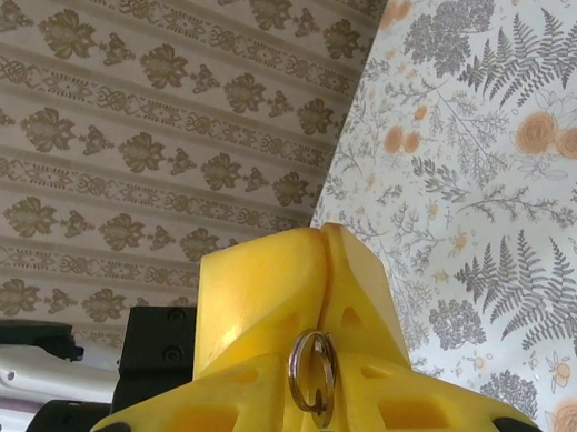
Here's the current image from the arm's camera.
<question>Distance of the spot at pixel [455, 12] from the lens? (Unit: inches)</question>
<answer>20.7</answer>
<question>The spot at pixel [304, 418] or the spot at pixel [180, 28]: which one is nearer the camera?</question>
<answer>spot at pixel [304, 418]</answer>
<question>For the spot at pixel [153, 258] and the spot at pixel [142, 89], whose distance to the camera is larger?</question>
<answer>spot at pixel [153, 258]</answer>
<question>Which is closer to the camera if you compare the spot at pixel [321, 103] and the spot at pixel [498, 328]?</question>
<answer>spot at pixel [498, 328]</answer>
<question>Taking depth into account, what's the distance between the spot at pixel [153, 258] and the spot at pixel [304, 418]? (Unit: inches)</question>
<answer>28.2</answer>
